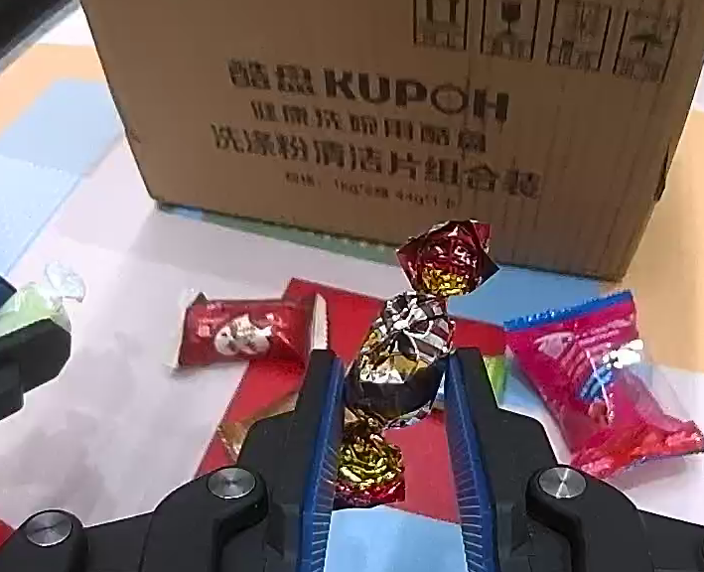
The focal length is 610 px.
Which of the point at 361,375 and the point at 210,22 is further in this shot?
the point at 210,22

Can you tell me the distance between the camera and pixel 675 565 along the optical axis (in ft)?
0.225

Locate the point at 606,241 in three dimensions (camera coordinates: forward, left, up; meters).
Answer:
(0.231, -0.102, 0.016)

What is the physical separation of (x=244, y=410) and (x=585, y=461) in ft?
0.411

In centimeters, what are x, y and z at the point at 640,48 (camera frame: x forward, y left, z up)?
(15.7, -8.6, 6.9)

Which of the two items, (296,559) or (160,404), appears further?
(160,404)

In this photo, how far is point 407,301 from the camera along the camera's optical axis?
12.2cm

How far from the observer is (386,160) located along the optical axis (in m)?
0.228

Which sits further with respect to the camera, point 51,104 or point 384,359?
point 51,104

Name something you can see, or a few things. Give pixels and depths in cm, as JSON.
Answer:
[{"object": "open KUPOH cardboard box", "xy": [385, 74], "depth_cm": 19.5}, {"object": "foil twist-wrapped chocolate", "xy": [400, 362], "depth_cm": 11.4}]

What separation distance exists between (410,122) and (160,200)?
0.481 ft

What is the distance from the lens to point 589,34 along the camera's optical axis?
6.28 inches

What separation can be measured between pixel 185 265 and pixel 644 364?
8.10 inches

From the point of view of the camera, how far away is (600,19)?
0.506 feet

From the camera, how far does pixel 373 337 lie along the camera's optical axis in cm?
11.9

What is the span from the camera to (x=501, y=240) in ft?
0.813

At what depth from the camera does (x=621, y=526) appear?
71 mm

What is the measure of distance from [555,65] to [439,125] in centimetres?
4.8
